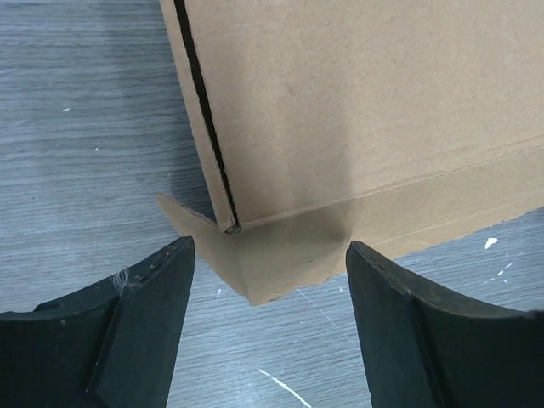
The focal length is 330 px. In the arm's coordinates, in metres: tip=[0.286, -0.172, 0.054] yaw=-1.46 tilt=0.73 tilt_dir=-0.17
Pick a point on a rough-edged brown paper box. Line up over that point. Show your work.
Rough-edged brown paper box: pixel (378, 122)
Going straight down, the gripper lands at: (267, 243)
Error right in the image: about 0.039 m
Error up in the image: about 0.053 m
Image right, in the arm's axes = (cos(yaw), sin(yaw)) = (cos(-1.46), sin(-1.46)) = (0.111, -0.994)
Image up, in the arm's axes = (-sin(yaw), cos(yaw)) = (0.994, 0.111)
Move = error right * image right + error up * image up = 0.039 * (0.111, -0.994) + 0.053 * (0.994, 0.111) = (0.057, -0.033) m
Target = tip + move = (0.286, -0.172) + (0.057, -0.033) = (0.343, -0.205) m
Length of the move = sqrt(0.057^2 + (-0.033)^2) = 0.066 m
Lined up before moving (within 0.02 m)? 0.066 >= 0.02, so no
